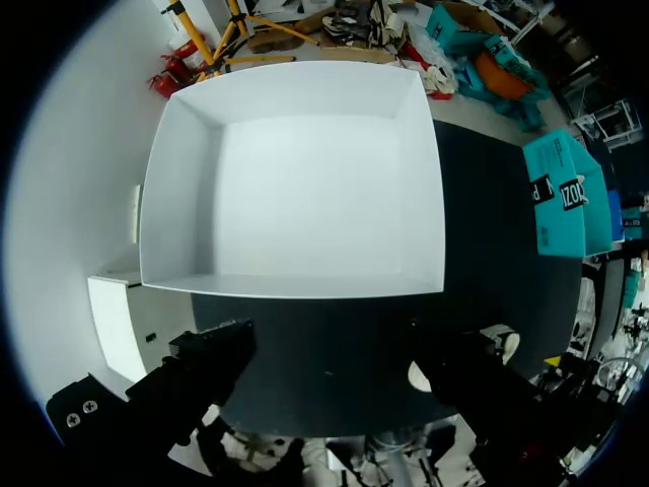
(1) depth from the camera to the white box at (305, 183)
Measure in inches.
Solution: ~14 in
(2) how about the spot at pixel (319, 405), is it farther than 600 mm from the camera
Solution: No
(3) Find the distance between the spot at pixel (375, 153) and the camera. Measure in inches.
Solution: ~14 in
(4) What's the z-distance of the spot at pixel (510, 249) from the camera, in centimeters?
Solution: ~35 cm
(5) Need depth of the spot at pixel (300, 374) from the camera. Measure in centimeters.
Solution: ~35 cm
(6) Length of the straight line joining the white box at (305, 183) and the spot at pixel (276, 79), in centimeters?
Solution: ~18 cm
